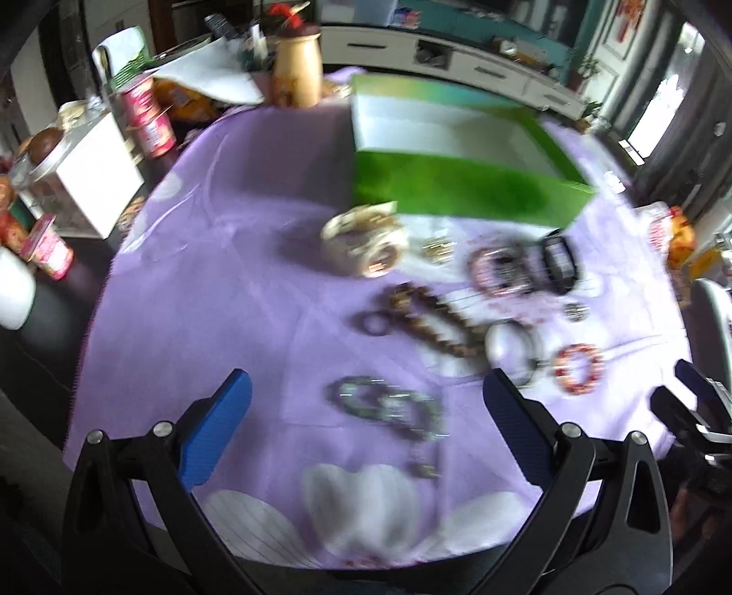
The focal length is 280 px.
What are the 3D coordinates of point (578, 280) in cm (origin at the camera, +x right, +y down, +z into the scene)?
(22.1, -1.0, 23.1)

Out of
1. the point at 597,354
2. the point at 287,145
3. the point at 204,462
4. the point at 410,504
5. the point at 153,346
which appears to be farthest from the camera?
the point at 287,145

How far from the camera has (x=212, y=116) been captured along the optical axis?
32.5 cm

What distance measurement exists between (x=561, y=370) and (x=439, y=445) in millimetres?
132

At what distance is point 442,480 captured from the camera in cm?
15.3

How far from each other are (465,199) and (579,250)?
0.178m

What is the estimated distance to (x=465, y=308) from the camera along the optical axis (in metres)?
0.220

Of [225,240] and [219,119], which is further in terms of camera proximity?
[219,119]

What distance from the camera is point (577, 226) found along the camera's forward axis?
29.6cm

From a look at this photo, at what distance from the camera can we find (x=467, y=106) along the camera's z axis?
332mm

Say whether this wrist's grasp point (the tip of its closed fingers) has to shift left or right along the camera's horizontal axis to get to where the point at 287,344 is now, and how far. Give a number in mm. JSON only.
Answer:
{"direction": "left", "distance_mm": 55}

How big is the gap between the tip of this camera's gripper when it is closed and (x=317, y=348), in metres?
0.070

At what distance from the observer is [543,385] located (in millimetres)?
191

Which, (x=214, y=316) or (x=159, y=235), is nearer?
(x=214, y=316)

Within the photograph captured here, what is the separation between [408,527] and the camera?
0.438 ft

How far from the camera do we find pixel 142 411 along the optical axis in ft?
0.486

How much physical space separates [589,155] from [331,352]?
2.297 feet

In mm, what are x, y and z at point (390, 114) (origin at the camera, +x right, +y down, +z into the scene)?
(34, -252, 346)

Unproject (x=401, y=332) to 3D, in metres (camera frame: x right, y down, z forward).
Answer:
(0.026, 0.031, 0.204)

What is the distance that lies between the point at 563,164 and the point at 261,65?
46.5 centimetres

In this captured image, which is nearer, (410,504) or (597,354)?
(410,504)

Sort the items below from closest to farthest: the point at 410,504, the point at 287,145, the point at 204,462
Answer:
the point at 204,462, the point at 410,504, the point at 287,145

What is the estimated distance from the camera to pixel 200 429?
0.067 metres

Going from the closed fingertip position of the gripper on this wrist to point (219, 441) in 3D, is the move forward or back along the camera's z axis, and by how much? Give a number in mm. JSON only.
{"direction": "back", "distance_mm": 53}

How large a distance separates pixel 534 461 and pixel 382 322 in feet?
0.496

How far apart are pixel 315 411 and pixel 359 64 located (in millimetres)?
1929

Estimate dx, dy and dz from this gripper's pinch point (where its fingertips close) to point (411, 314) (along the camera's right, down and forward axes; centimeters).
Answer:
(3.4, -1.7, 7.7)
